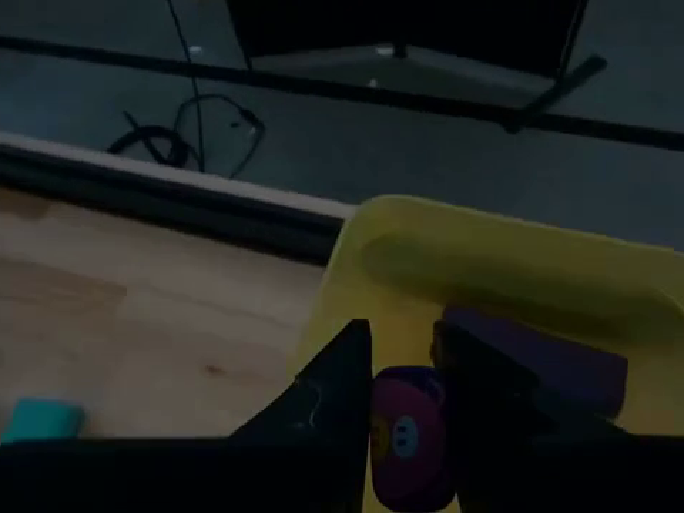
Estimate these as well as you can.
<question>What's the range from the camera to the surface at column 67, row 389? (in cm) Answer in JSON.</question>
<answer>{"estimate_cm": 22.2}</answer>
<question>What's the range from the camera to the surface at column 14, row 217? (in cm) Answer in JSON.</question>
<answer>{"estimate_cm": 28.5}</answer>
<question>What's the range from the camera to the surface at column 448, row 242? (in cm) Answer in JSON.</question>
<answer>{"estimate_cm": 16.8}</answer>
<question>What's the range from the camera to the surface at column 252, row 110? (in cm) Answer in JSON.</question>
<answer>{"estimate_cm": 153.5}</answer>
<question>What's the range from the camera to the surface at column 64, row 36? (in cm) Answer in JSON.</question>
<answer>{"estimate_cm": 188.3}</answer>
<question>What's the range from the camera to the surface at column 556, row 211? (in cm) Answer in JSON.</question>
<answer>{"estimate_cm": 120.2}</answer>
